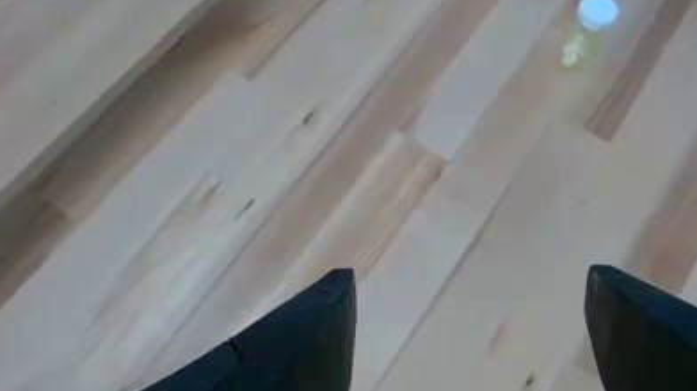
Prompt: For this image, determine the depth of the spot at (91, 324). In millimeters, please.
Response: 377 mm

Prompt: what depth is the spot at (601, 319) at
In millimeters, please.
Response: 94 mm

Prompt: For the spot at (514, 31) and the spot at (617, 313), which is farther from the camera?
Response: the spot at (514, 31)

Prompt: distance from camera to the spot at (132, 16) in millimeters?
Response: 406 mm

Prompt: How far from the camera would you say the spot at (393, 47) is in millimeters?
Response: 442 mm

Prompt: Can you measure the spot at (601, 319) to the spot at (617, 313) in millimeters?
Response: 7 mm

Prompt: What's the distance from my viewpoint to the spot at (214, 66) in millimeters?
Response: 442 mm

